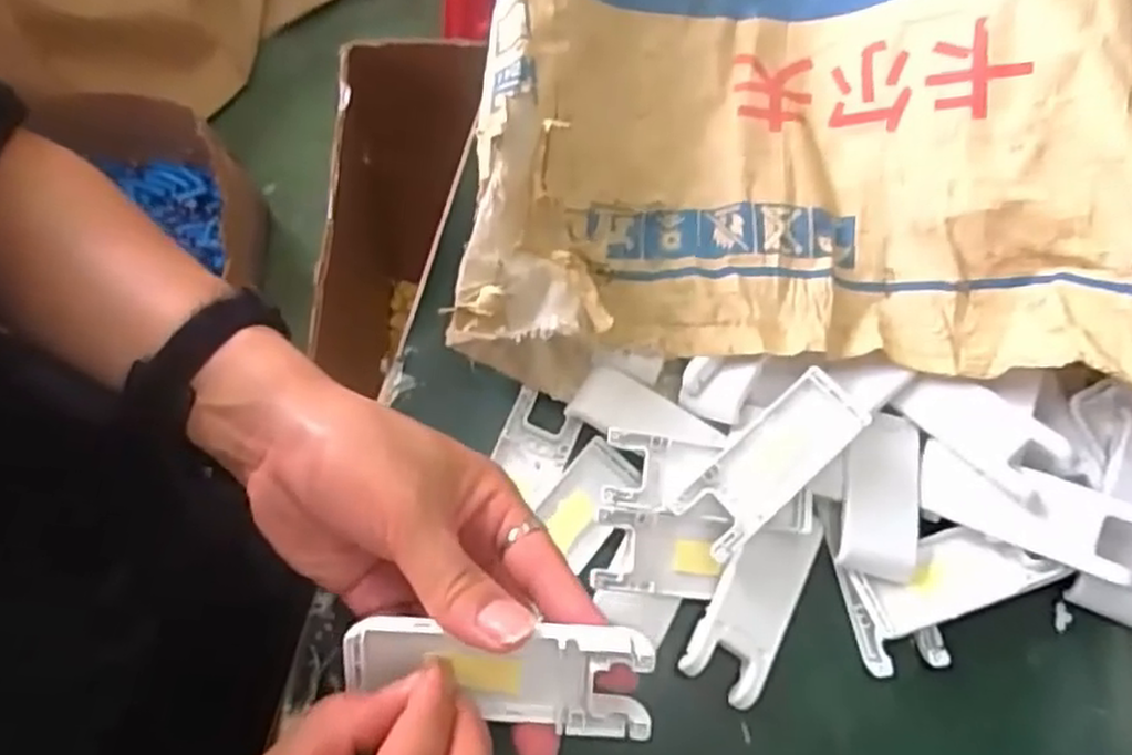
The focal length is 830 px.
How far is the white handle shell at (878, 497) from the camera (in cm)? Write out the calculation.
Endpoints: (888, 414), (874, 579)
Real size: about 8.5 cm
Size in pixels = sqrt((888 - 874)^2 + (579 - 414)^2) = 166 px
Depth = focal length * real size / size in pixels = 830 * 8.5 / 166 = 42.5 cm
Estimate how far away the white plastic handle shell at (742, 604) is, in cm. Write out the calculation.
Endpoints: (817, 522), (729, 701)
Real size: about 9.9 cm
Size in pixels = sqrt((817 - 729)^2 + (701 - 522)^2) = 199 px
Depth = focal length * real size / size in pixels = 830 * 9.9 / 199 = 41.3 cm
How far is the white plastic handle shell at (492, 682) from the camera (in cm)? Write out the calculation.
Endpoints: (342, 653), (653, 668)
Real size: about 10.8 cm
Size in pixels = sqrt((653 - 342)^2 + (668 - 653)^2) = 311 px
Depth = focal length * real size / size in pixels = 830 * 10.8 / 311 = 28.8 cm
